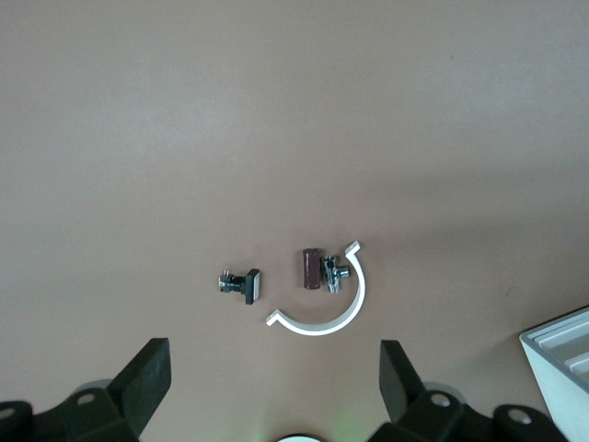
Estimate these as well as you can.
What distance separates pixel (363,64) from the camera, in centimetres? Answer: approx. 51.9 centimetres
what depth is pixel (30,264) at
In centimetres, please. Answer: approx. 59.5 centimetres
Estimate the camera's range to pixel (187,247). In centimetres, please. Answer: approx. 58.3 centimetres
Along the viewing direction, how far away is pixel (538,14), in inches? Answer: approx. 19.7 inches
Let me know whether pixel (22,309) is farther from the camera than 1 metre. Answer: no
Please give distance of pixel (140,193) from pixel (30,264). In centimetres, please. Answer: approx. 23.2 centimetres
